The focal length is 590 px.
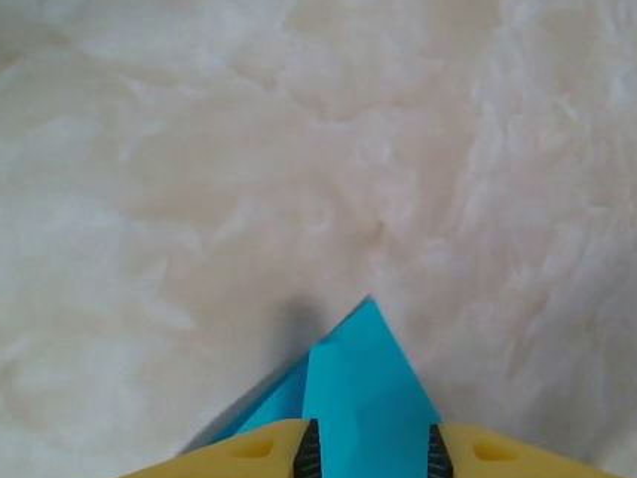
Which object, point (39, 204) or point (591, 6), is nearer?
point (39, 204)

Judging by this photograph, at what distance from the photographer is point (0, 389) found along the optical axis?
16.9cm

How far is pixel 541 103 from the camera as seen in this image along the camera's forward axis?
0.944 ft

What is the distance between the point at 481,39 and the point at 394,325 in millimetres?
136

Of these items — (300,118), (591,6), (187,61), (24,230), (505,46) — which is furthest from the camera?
(591,6)

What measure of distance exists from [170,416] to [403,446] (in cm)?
9.5

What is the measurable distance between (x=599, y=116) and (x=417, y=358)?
0.179m

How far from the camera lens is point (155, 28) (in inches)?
7.29

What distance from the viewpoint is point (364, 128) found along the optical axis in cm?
23.0

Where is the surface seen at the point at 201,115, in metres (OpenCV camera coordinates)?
(-0.038, -0.041, 0.195)

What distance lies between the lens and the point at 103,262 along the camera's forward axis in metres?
0.181

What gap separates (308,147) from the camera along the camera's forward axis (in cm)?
21.7

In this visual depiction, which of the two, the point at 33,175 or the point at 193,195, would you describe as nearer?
the point at 33,175

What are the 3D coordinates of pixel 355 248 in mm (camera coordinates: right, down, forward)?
(15, 4, 231)

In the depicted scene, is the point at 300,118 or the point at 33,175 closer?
the point at 33,175

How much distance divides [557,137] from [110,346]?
0.777 ft

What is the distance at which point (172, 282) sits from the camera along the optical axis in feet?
0.634

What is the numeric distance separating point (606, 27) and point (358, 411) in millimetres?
254

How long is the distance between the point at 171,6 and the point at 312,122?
0.201 feet

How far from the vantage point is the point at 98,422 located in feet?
0.602

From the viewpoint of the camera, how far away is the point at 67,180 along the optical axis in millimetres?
175

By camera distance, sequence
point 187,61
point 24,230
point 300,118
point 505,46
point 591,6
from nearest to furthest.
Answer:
1. point 24,230
2. point 187,61
3. point 300,118
4. point 505,46
5. point 591,6

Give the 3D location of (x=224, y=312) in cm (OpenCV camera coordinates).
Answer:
(-3.1, 2.5, 20.3)
